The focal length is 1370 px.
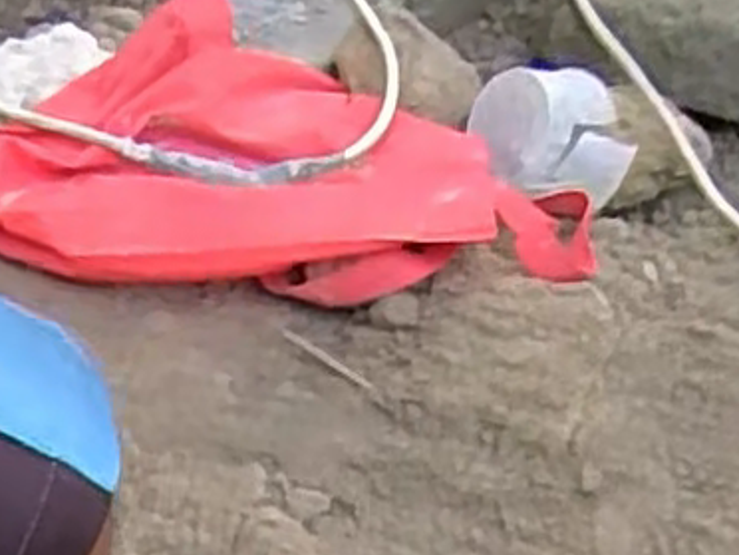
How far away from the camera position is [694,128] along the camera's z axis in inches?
40.71

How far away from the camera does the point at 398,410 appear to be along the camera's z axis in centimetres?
81.7

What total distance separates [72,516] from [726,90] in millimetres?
776

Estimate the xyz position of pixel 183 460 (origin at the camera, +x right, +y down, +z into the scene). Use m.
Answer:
(-0.111, 0.109, 0.821)

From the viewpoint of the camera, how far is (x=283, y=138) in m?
0.961

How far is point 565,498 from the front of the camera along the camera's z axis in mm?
804

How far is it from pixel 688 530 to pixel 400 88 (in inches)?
15.67

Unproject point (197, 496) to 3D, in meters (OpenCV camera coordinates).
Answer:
(-0.101, 0.127, 0.806)

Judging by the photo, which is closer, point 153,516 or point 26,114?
point 153,516

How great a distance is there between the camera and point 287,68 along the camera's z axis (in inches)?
40.55

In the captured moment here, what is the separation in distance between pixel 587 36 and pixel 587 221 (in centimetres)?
16.1

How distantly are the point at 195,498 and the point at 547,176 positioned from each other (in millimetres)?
343

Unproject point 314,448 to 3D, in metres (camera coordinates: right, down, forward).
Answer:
(-0.033, 0.100, 0.815)

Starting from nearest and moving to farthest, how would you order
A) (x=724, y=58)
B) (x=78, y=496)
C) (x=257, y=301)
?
(x=78, y=496)
(x=257, y=301)
(x=724, y=58)

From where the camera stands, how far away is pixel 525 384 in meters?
0.818

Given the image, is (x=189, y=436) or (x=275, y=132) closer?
(x=189, y=436)

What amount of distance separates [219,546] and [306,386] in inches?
4.41

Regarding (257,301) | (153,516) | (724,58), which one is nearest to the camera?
(153,516)

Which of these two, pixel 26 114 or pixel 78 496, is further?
pixel 26 114

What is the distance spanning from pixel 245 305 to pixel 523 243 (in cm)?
18.4

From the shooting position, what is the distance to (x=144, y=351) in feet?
2.835

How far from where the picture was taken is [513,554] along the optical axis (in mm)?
790

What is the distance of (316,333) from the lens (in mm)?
867
